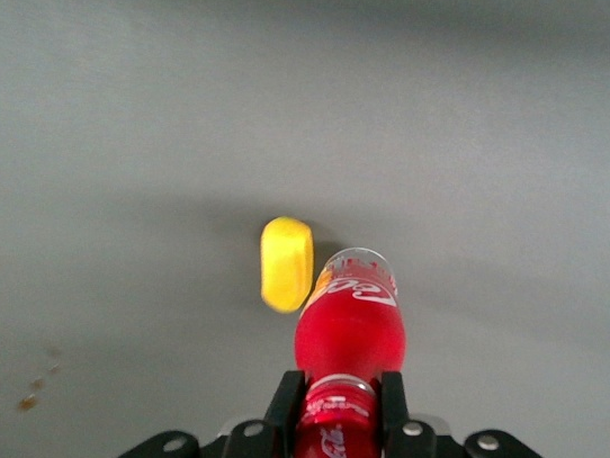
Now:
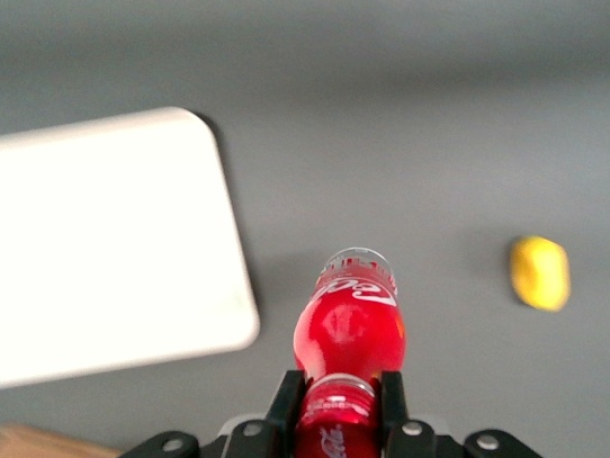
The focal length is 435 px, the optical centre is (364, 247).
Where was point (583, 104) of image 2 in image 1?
[381, 67]
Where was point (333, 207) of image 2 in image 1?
[61, 122]
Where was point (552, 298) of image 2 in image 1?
[284, 296]
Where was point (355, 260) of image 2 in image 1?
moved
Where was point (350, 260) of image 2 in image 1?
moved
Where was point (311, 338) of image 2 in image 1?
moved
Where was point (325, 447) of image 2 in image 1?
moved
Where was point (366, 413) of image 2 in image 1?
moved
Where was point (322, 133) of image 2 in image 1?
[54, 25]
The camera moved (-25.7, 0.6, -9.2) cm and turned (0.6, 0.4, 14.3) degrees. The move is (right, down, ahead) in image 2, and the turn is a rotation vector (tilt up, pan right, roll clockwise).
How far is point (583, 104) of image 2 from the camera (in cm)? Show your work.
Same point in image 1: (381, 67)
Lens distortion: small
Without the rotation = (381, 67) rotated by (-0.6, -0.4, -14.3) degrees = (334, 74)
Parallax in x = 334 - 583 = -249 px
Pixels from centre = 334 - 364 = -30 px
Depth = (focal length * move right - pixels from centre * move ahead) / parallax = (435 * (-25.7) - (-30) * (-9.2)) / (-249) = (-11179.5 - 276) / (-249) = -11455.5 / (-249) = 46.0 cm
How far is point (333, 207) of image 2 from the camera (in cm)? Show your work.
Same point in image 1: (61, 122)
Lens distortion: small
Without the rotation = (61, 122) rotated by (-0.6, -0.4, -14.3) degrees = (36, 205)
Parallax in x = 36 - 333 = -297 px
Pixels from centre = 36 - 364 = -328 px
Depth = (focal length * move right - pixels from centre * move ahead) / parallax = (435 * (-25.7) - (-328) * (-9.2)) / (-297) = (-11179.5 - 3017.6) / (-297) = -14197.1 / (-297) = 47.8 cm
